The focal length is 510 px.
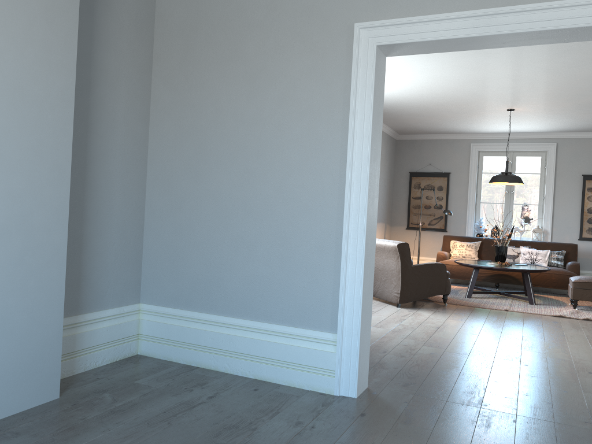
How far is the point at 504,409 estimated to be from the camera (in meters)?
2.95

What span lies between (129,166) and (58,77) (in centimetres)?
96

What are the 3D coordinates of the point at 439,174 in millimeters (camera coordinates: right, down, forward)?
(2759, -841, 9844)

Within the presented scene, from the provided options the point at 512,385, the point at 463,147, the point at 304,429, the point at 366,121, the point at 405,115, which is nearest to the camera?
the point at 304,429

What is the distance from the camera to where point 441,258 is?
8717mm

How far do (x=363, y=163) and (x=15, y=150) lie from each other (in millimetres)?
1825

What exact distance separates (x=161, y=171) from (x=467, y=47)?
2162mm

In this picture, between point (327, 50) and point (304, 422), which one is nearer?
point (304, 422)

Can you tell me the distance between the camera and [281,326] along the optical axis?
3.22m

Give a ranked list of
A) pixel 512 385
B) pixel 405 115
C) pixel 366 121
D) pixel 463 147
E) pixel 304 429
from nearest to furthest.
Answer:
pixel 304 429
pixel 366 121
pixel 512 385
pixel 405 115
pixel 463 147

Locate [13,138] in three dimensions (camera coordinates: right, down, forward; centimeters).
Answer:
(-134, -38, 244)

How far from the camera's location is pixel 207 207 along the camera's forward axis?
348 centimetres

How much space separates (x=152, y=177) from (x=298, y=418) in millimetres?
1975

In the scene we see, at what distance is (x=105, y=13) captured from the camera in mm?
3269

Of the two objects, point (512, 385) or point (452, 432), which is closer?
point (452, 432)

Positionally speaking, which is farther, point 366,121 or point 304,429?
point 366,121

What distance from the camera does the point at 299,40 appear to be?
10.5 ft

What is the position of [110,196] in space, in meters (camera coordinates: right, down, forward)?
(-1.23, -0.14, 3.39)

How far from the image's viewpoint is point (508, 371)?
3730 mm

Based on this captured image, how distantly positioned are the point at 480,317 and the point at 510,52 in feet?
9.40

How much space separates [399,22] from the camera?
2907 millimetres

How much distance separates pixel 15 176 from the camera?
246 cm

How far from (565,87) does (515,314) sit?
2771 mm
